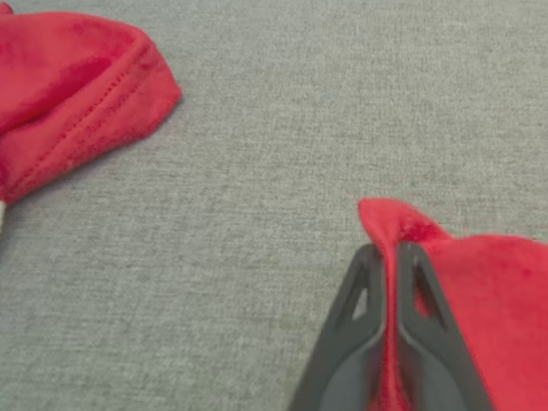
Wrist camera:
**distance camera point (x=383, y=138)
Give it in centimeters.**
Roughly 15.0 centimeters from the viewpoint.

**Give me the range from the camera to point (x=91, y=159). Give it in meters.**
About 0.162 meters from the camera.

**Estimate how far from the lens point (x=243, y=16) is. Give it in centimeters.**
Close to 20.9 centimeters.

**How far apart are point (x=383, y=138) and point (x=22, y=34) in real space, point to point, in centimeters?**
Somewhere around 11.7 centimeters.

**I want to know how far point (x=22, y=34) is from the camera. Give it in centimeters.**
16.9 centimeters from the camera.

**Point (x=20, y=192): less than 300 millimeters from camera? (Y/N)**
Y

